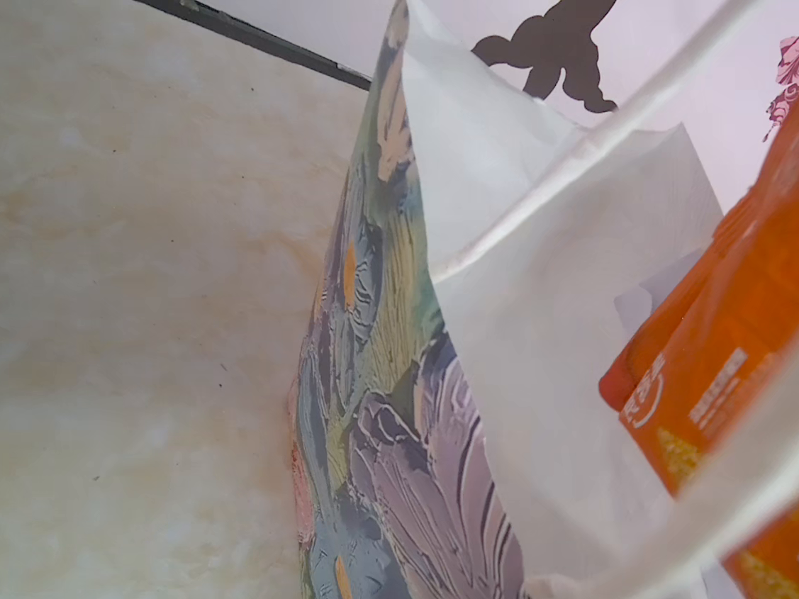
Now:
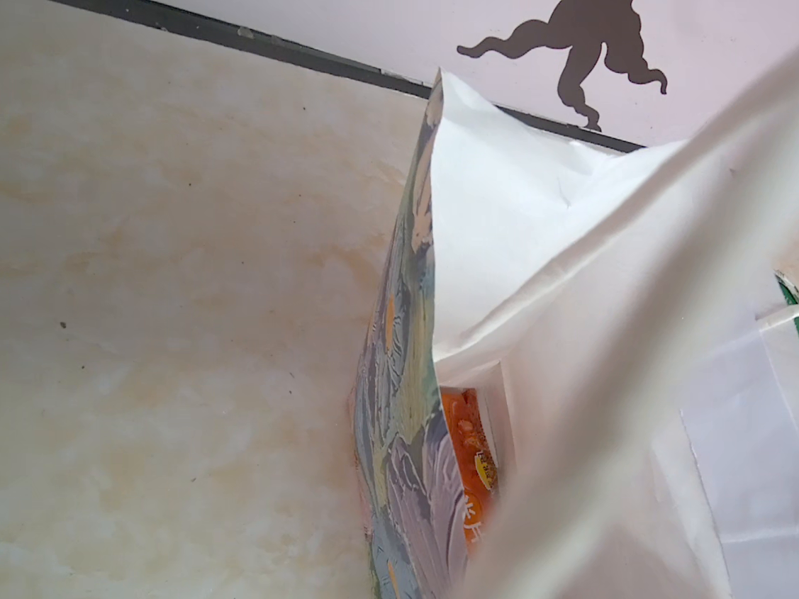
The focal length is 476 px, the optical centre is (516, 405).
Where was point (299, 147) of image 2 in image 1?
[244, 127]
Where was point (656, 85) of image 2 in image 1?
[610, 114]
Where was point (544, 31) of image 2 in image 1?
[506, 48]
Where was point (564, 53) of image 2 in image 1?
[525, 72]
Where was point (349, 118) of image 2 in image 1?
[302, 105]
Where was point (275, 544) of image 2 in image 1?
[193, 554]
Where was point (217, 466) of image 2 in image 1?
[127, 464]
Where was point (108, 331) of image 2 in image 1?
out of view
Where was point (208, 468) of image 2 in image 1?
[115, 466]
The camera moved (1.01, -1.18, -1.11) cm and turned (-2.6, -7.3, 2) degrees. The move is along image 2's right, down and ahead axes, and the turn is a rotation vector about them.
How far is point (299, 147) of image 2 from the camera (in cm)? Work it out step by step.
In image 1: (244, 127)
Lens distortion: small, but non-square pixels can throw off triangulation
Depth by eye ~ 40.7 cm
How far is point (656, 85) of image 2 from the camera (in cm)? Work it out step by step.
In image 1: (610, 114)
Lens distortion: small, but non-square pixels can throw off triangulation
Depth by eye ~ 55.9 cm
